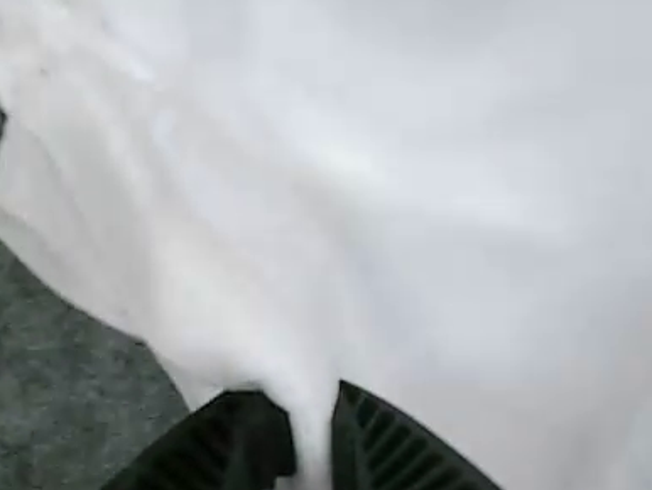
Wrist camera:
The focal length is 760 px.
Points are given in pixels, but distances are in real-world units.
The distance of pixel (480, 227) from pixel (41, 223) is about 0.093 m.
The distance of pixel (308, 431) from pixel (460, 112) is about 0.072 m.
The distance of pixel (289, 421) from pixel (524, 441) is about 0.080 m.
